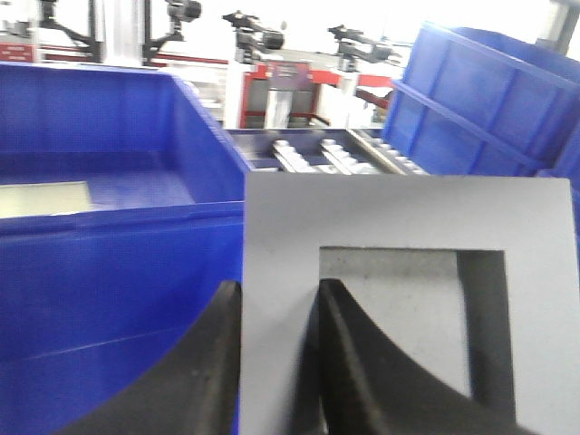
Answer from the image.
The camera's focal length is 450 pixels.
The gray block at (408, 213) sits 12 centimetres from the camera.
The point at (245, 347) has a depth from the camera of 11 centimetres.
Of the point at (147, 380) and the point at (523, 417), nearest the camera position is the point at (147, 380).
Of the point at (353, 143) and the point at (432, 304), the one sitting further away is the point at (353, 143).
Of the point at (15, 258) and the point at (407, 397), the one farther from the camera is the point at (15, 258).
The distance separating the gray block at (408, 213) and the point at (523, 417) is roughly 6 centimetres.
